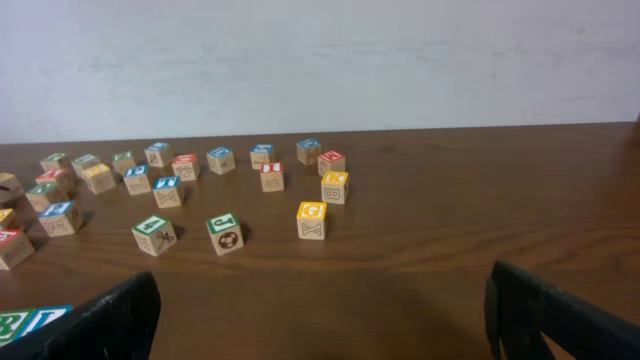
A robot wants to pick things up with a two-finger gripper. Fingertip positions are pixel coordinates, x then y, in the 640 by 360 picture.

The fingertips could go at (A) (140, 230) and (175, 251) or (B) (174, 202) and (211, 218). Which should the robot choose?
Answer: A

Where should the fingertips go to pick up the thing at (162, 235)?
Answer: [[129, 262], [179, 221]]

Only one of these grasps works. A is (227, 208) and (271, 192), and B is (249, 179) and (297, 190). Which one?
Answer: B

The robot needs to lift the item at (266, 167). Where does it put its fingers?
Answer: [[255, 184], [291, 181]]

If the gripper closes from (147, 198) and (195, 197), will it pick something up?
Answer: Yes

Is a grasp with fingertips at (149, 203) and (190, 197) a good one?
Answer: Yes

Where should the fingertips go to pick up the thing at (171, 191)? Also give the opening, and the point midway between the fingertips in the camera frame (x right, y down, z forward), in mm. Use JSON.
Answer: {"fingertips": [[150, 200], [191, 195]], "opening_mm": 54, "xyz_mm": [-197, 26, 438]}

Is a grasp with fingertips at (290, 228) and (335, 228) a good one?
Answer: Yes

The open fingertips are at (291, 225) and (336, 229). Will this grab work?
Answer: Yes

